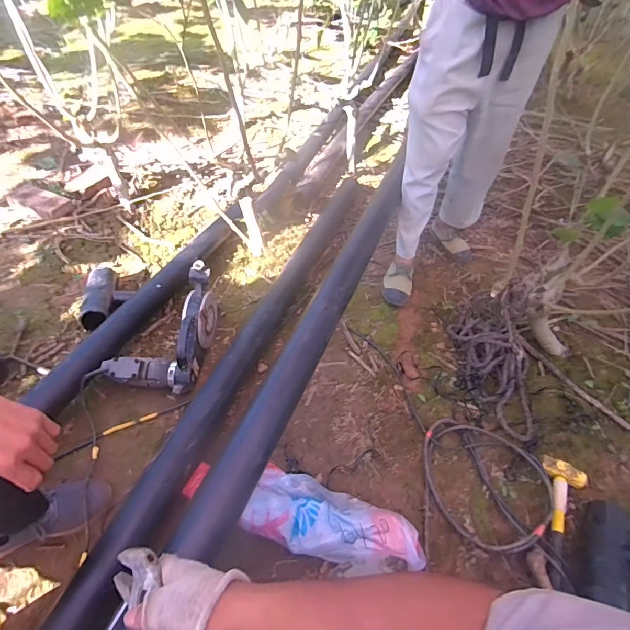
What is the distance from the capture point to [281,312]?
124.6cm

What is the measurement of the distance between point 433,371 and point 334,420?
36.2cm

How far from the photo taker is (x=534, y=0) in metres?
0.911

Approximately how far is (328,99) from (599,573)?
9.085 feet

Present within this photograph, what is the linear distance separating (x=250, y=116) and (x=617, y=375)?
7.159 feet

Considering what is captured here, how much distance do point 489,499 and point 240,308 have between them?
0.938 m

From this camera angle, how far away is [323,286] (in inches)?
37.06

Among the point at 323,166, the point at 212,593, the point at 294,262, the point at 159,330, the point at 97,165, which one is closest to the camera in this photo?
the point at 212,593

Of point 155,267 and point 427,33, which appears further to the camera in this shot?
point 155,267

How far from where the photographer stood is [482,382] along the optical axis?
116.3cm

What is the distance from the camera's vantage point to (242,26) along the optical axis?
2.133 meters

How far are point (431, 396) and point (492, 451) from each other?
0.221 metres

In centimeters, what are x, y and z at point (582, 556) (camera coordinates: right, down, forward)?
(64.2, 57.9, 90.4)

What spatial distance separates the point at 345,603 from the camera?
35.2 centimetres

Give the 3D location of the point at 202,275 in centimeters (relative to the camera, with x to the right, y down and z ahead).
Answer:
(-32.6, -11.5, 109.6)

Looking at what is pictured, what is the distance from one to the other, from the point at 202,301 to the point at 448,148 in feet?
2.845

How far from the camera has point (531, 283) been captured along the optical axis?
1.209 meters

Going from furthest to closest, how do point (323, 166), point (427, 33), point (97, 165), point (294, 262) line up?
point (323, 166), point (97, 165), point (294, 262), point (427, 33)

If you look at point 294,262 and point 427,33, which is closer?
point 427,33

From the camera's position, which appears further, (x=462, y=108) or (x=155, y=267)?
(x=155, y=267)

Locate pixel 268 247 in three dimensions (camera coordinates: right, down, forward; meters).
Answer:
(-0.190, -0.278, 1.546)

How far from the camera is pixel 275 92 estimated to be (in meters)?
2.521

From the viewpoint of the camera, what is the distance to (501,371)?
1.155 metres
